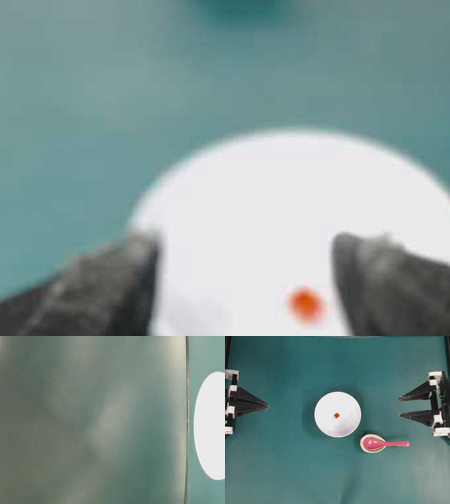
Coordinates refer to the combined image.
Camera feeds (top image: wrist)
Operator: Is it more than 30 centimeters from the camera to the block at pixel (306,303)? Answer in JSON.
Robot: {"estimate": true}
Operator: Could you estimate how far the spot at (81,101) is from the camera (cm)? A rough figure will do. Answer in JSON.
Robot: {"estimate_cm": 58}
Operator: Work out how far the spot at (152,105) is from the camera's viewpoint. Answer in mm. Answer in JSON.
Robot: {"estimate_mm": 575}
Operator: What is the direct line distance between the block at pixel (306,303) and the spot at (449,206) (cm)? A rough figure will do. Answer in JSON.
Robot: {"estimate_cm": 8}
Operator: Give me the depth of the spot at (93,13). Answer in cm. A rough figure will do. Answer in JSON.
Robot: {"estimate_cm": 66}
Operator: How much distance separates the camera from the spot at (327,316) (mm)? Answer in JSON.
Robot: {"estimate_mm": 423}
